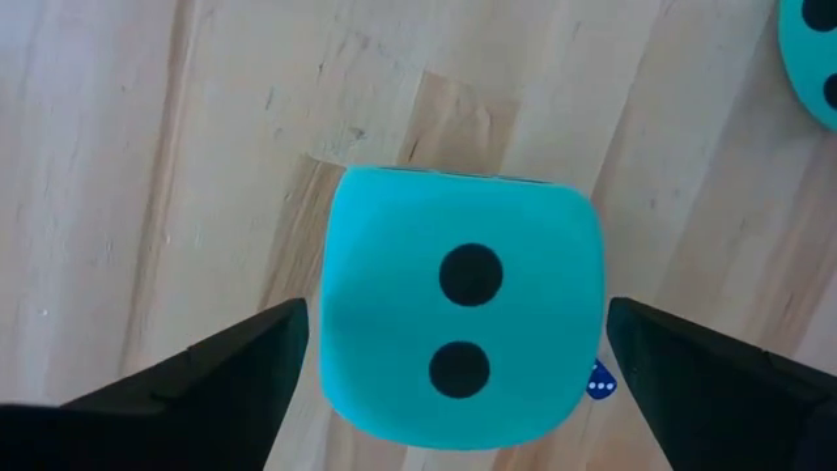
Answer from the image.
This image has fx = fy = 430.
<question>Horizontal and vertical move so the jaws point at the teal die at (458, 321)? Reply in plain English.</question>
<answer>Translate 1 mm left and 4 mm down.</answer>
